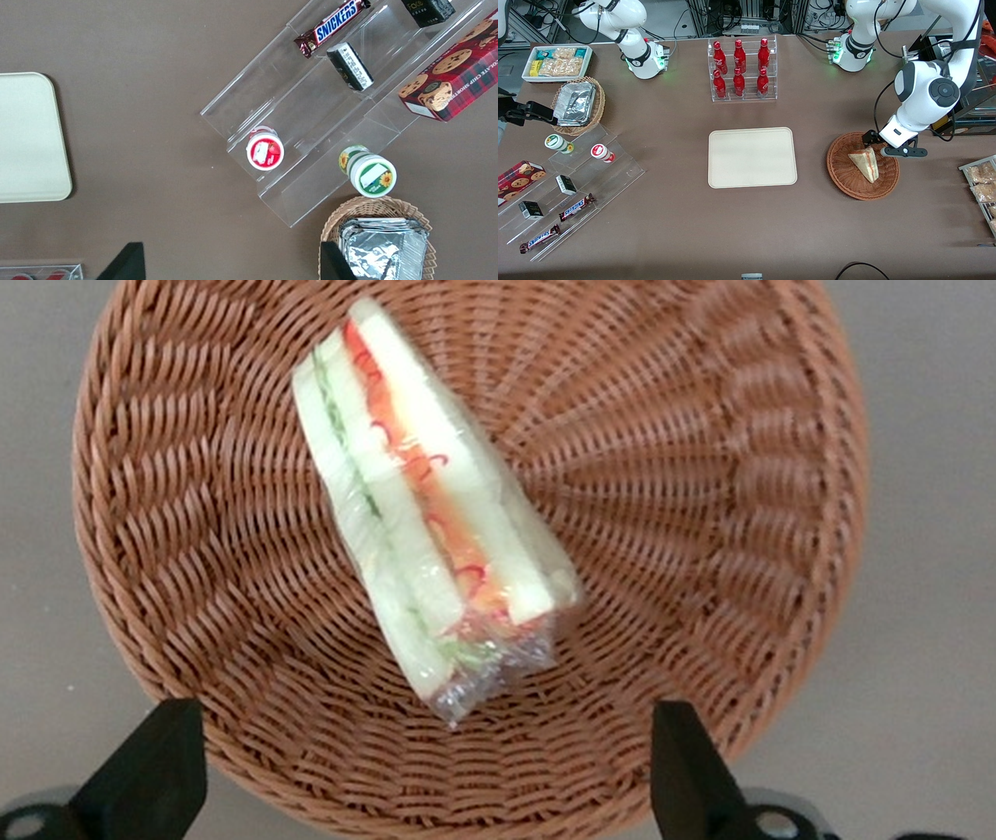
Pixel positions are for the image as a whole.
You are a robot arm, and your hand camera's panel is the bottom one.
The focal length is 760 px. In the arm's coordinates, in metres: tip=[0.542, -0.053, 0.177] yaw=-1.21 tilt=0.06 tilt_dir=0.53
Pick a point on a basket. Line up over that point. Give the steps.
Basket: pixel (720, 341)
Spot straight below the gripper: (447, 638)
Offset right in the image ~ 0.103 m
Offset up in the image ~ 0.087 m
Image right, in the arm's axes = (cos(yaw), sin(yaw)) = (cos(-1.21), sin(-1.21)) = (0.353, -0.936)
Image up, in the arm's axes = (-sin(yaw), cos(yaw)) = (0.936, 0.353)
Move = offset right * image right + offset up * image up = 0.103 * (0.353, -0.936) + 0.087 * (0.936, 0.353) = (0.118, -0.066) m
Goal = tip + move = (0.542, -0.053) + (0.118, -0.066) = (0.660, -0.119) m
Distance to move = sqrt(0.118**2 + (-0.066)**2) = 0.135 m
Lined up before moving (within 0.02 m)? 0.135 >= 0.02, so no
